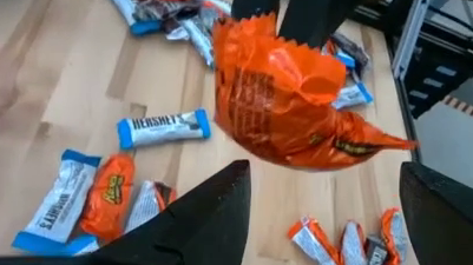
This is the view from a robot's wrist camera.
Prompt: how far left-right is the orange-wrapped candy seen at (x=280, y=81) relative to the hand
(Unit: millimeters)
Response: left: 13

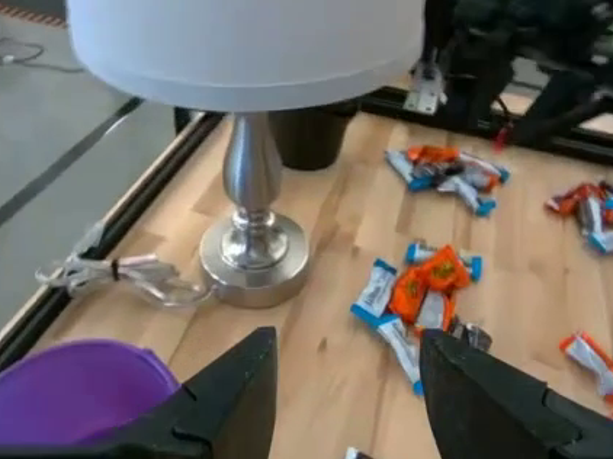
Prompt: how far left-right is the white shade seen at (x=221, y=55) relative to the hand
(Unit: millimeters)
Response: left: 58

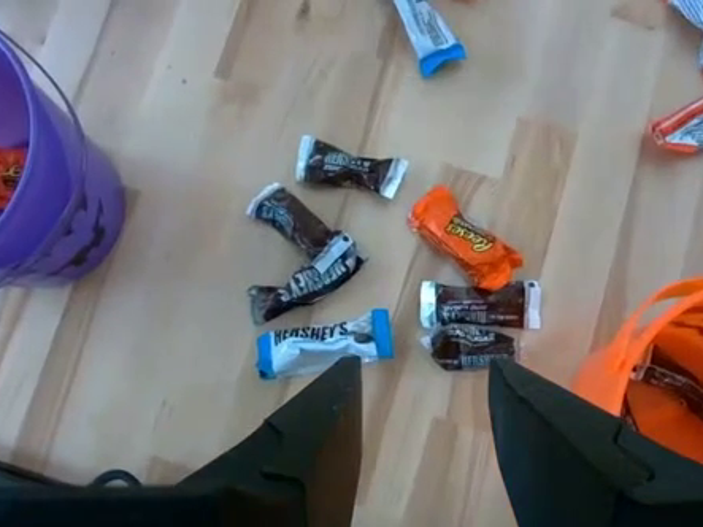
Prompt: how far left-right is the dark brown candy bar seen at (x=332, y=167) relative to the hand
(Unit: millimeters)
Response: left: 44

